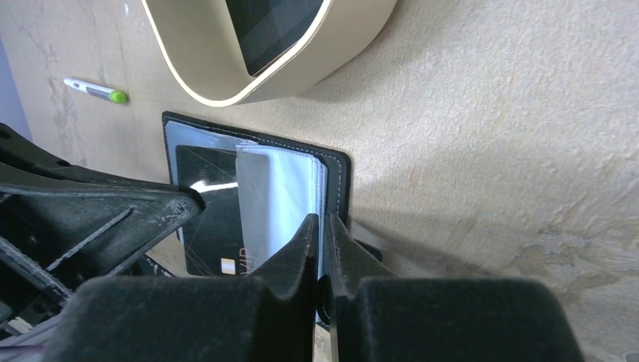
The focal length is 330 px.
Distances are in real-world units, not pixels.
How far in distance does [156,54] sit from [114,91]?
69 millimetres

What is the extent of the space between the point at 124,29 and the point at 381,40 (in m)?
0.22

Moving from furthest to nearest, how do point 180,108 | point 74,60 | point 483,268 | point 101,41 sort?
point 74,60
point 101,41
point 180,108
point 483,268

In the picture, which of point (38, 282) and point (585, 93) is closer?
point (585, 93)

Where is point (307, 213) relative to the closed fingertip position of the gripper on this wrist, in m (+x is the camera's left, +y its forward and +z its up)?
(0.007, 0.011, 0.002)

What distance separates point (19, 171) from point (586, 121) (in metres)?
0.24

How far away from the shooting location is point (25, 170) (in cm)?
17.2

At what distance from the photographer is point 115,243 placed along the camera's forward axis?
18.2 centimetres

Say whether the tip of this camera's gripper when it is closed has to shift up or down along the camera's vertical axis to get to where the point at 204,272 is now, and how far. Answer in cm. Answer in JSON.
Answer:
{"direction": "down", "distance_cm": 4.9}

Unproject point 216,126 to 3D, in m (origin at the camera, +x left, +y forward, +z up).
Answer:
(0.065, 0.195, 0.036)

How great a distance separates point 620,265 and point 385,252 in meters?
0.08

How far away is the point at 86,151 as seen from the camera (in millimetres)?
367

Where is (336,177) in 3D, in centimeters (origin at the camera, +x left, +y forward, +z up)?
(-0.5, 14.9, 0.4)

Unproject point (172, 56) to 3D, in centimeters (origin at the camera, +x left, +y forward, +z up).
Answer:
(6.4, 13.6, 5.5)

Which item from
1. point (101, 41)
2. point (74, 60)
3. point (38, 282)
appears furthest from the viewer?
point (74, 60)

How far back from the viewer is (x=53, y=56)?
350 millimetres

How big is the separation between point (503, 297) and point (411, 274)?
11.5 cm

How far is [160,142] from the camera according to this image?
0.825 feet

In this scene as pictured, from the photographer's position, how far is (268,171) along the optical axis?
171 millimetres

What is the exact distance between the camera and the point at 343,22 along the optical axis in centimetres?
9.3

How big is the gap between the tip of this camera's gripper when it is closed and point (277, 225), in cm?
3.7

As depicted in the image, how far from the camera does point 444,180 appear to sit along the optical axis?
0.401 ft

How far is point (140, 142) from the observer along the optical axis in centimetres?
27.4

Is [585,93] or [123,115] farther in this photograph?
[123,115]

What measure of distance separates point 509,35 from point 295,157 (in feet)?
0.32

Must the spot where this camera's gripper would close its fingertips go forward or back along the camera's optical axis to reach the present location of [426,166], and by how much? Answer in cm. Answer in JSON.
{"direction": "back", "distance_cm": 2.5}
